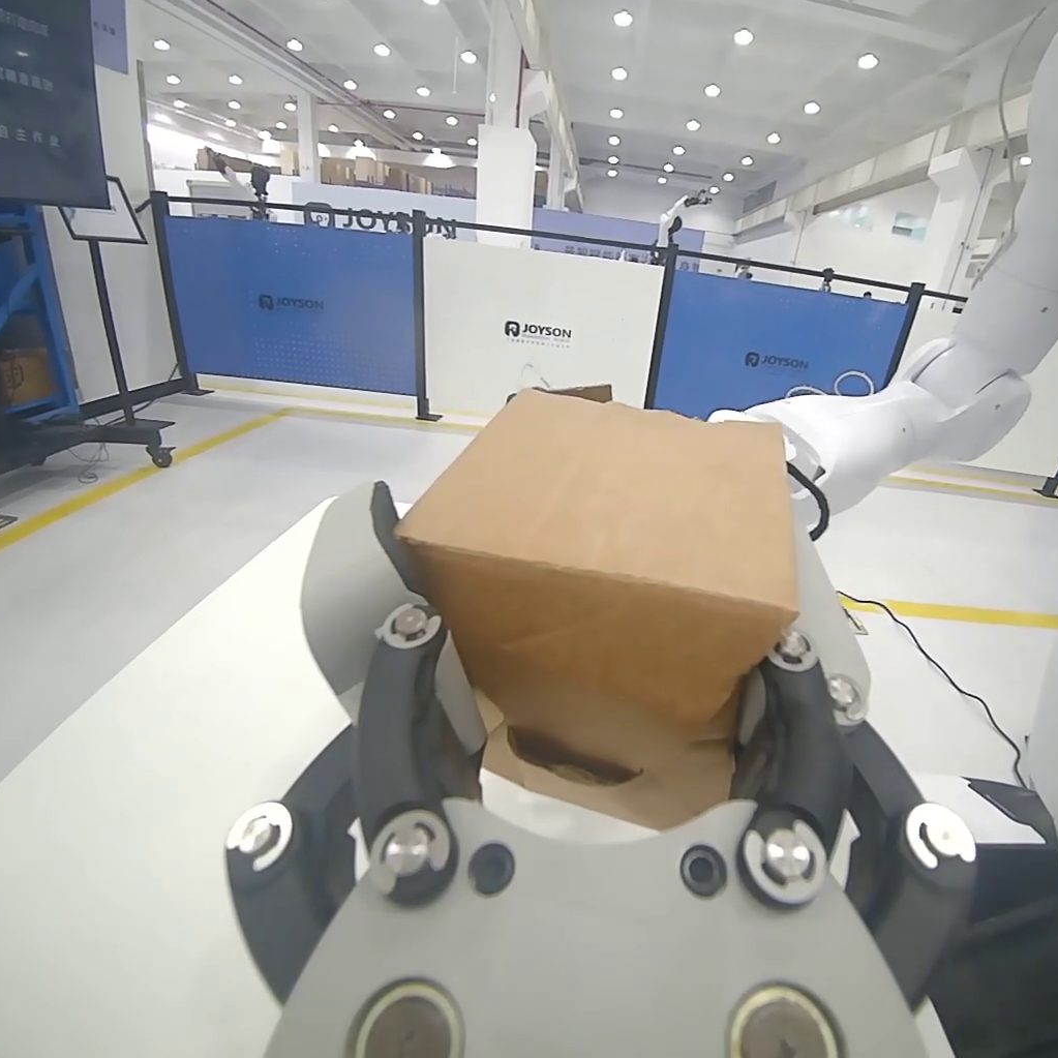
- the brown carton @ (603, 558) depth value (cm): 8.9
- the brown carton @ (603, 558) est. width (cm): 6.7
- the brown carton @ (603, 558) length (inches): 4.1
